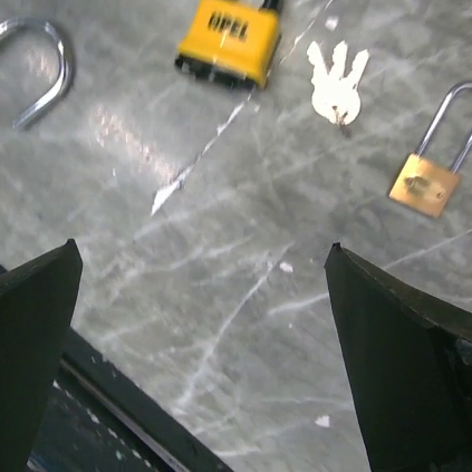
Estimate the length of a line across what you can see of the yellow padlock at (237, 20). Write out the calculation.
True size ≈ 4.5 cm
Edges: (196, 8), (280, 33)
Size in the image = √((280 − 196)² + (33 − 8)²) = 88 px
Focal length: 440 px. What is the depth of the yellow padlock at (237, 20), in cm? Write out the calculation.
Distance from the camera = focal length × true size / size in the image = 440 × 4.5 / 88 = 22.5 cm
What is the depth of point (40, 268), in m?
0.121
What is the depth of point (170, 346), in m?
0.292
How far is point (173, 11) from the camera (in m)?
0.253
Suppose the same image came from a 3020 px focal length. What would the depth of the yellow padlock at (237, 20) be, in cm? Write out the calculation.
Distance from the camera = focal length × true size / size in the image = 3020 × 4.5 / 88 = 154.4 cm
